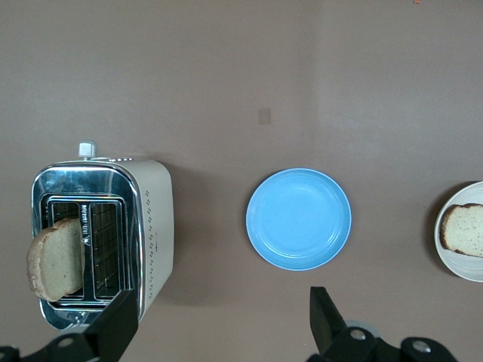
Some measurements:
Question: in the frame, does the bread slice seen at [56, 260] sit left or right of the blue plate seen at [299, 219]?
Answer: left

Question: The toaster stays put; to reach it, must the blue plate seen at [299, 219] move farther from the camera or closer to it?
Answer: closer

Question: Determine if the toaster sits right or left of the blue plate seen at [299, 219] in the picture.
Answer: left

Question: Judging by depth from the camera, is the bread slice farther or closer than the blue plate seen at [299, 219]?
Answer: closer

